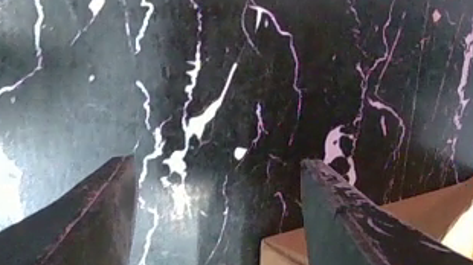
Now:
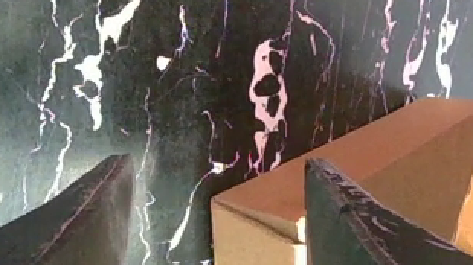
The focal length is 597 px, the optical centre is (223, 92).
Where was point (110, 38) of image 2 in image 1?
[194, 135]
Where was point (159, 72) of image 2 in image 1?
[236, 161]
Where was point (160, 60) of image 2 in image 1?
[238, 150]
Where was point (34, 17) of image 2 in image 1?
[130, 123]
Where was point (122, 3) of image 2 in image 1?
[206, 105]
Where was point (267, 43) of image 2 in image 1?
[338, 129]
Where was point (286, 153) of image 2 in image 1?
hidden
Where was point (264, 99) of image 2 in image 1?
hidden
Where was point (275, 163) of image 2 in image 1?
hidden
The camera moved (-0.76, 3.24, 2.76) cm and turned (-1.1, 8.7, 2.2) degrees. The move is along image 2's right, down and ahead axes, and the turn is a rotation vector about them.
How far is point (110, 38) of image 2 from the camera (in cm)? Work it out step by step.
Same point in image 1: (194, 135)
Lens distortion: small
Corrected for the turn = (194, 135) rotated by (1.1, -8.7, -2.2) degrees = (103, 127)
Disparity in y = 127 - 38 = 89 px
Pixels from centre = 127 - 92 = 35 px
Depth = (focal length * move down - pixels from centre * move ahead) / disparity = (597 * 3.24 - 35 * 2.76) / 89 = (1934.28 - 96.6) / 89 = 1837.68 / 89 = 20.6 cm
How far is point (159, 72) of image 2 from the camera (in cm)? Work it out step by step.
Same point in image 1: (236, 161)
Lens distortion: small
Corrected for the turn = (236, 161) rotated by (1.1, -8.7, -2.2) degrees = (147, 151)
Disparity in y = 151 - 72 = 79 px
Pixels from centre = 151 - 92 = 59 px
Depth = (focal length * move down - pixels from centre * move ahead) / disparity = (597 * 3.24 - 59 * 2.76) / 79 = (1934.28 - 162.84) / 79 = 1771.44 / 79 = 22.4 cm
